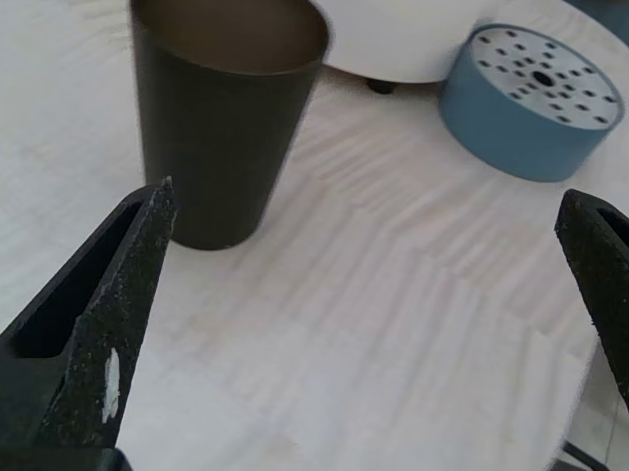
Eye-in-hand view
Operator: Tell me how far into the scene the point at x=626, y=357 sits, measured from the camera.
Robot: Depth: 9.7cm.
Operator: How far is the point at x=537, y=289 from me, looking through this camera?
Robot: Somewhere near 31.1cm.
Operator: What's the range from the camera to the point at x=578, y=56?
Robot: It's roughly 41.0cm from the lens.
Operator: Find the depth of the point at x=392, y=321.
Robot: The depth is 27.1cm.
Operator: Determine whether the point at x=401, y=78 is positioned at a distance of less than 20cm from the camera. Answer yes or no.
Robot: no
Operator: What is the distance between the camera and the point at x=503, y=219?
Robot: Somewhere near 34.4cm.
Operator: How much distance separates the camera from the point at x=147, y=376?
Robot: Depth: 22.3cm.
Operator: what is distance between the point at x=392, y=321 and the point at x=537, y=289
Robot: They're about 10.0cm apart.
